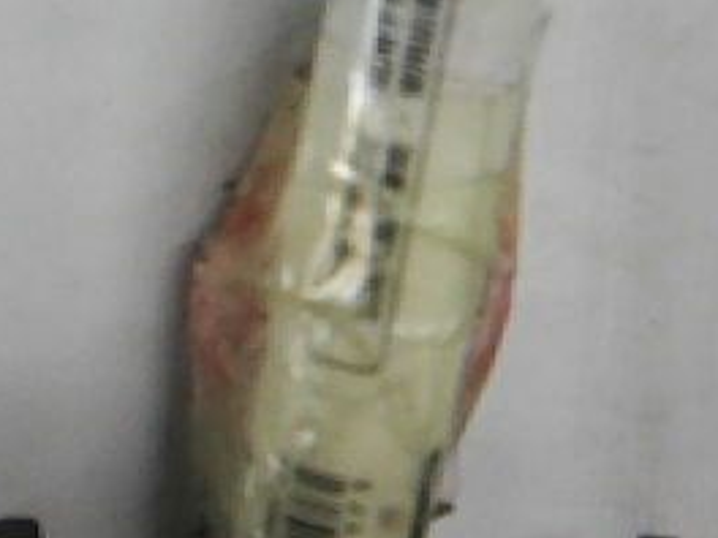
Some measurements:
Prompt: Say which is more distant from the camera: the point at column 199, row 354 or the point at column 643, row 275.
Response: the point at column 643, row 275

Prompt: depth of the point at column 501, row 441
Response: 13.7 cm

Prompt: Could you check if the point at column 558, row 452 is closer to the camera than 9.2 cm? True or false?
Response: false

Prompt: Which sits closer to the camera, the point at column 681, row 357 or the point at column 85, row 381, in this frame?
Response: the point at column 85, row 381

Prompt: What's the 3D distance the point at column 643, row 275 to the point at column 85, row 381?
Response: 5.6 cm

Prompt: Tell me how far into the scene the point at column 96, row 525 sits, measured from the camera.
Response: 12.3 cm

